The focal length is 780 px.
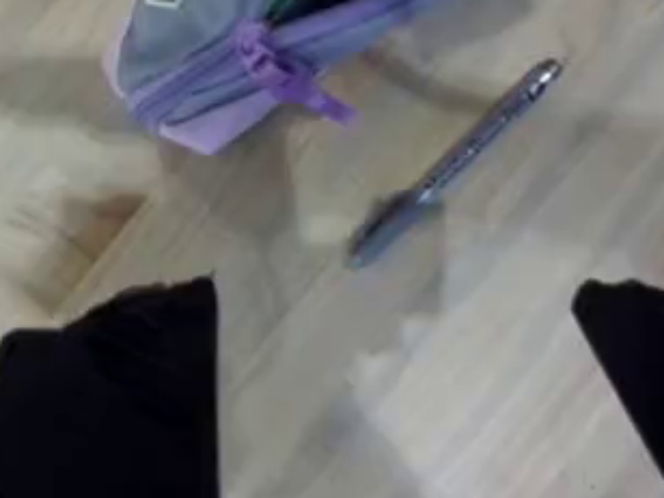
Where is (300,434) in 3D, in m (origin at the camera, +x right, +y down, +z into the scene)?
(-0.017, 0.095, 0.405)

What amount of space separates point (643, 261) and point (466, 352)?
4.21 inches

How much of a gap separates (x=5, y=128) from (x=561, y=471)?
0.339 metres

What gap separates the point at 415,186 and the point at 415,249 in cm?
3.2

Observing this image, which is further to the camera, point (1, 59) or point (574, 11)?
point (574, 11)

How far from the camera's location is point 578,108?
0.426 m

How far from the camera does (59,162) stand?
0.361 meters

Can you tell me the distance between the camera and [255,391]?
0.397 meters

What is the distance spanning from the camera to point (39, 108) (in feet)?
1.169

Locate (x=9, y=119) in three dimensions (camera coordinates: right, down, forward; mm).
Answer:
(-152, -61, 353)

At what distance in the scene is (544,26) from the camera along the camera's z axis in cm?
41.6

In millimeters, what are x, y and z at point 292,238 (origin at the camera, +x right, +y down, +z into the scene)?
(-20, -5, 394)

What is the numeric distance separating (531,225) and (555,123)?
5.3 cm

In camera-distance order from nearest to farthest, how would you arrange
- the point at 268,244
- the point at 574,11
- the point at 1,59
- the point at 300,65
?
the point at 300,65, the point at 1,59, the point at 268,244, the point at 574,11

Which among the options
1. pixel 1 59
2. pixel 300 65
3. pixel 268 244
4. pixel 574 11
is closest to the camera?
pixel 300 65

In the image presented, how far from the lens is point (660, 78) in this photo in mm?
435

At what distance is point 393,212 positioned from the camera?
40.0cm

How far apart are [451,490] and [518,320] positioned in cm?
9.7

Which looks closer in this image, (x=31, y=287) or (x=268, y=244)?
(x=31, y=287)

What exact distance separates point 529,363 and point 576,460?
61 mm

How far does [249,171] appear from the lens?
0.385 m

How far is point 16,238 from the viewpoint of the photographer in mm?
360

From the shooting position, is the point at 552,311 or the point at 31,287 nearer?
the point at 31,287
